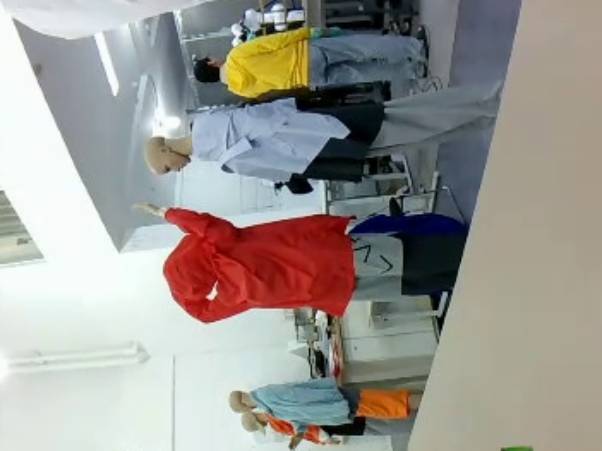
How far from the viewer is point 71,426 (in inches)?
211.43

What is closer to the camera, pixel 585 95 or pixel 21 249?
pixel 585 95

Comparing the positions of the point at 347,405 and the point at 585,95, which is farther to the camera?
the point at 347,405

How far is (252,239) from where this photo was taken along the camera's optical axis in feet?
9.496

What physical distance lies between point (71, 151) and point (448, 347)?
10.565 feet

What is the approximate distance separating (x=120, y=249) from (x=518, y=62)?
4.371 metres

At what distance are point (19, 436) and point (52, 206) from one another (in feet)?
8.777

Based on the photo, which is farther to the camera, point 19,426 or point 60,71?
point 19,426

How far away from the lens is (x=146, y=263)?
485.6cm

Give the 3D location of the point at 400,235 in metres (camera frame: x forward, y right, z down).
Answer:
(2.812, 0.454, 0.043)

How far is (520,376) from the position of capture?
526 millimetres

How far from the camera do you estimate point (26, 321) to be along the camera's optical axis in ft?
17.154

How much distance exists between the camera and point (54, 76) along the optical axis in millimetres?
3270

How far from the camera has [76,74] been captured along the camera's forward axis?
3.549 m

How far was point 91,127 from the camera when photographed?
12.669 ft

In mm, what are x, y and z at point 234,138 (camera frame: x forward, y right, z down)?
(2531, -275, -362)

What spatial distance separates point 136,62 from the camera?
15.014 feet

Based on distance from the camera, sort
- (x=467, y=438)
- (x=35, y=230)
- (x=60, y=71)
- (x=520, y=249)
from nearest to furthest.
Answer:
(x=520, y=249) < (x=467, y=438) < (x=60, y=71) < (x=35, y=230)

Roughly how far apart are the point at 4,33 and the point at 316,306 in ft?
6.872

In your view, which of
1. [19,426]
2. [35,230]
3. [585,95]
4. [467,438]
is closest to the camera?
[585,95]

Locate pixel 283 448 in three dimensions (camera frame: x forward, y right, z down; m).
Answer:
(5.676, -0.177, 2.127)

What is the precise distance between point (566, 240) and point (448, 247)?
241.5 cm

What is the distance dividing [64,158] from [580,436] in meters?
3.610
